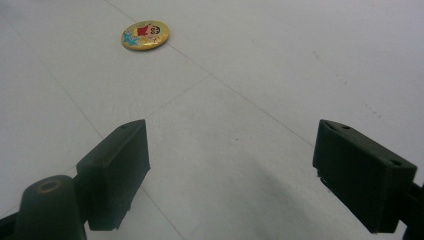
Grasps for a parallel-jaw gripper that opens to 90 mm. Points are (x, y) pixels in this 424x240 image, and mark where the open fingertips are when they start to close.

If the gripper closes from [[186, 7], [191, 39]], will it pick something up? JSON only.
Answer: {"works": false, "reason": "misses"}

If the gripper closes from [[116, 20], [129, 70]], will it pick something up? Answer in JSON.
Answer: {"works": false, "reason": "slips"}

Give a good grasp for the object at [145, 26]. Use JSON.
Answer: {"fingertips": [[104, 30], [191, 45]]}

